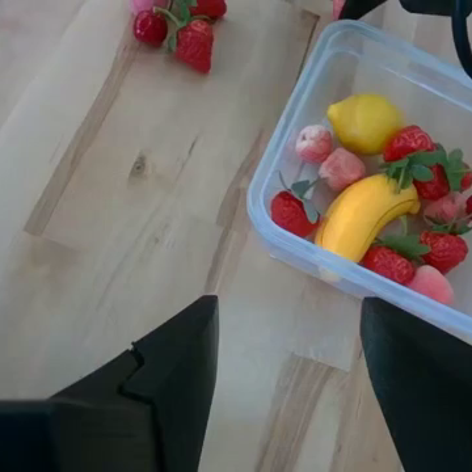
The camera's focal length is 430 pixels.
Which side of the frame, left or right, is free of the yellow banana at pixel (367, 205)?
Left
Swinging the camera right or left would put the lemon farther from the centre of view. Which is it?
Left
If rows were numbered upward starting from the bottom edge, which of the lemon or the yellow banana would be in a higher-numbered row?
The lemon
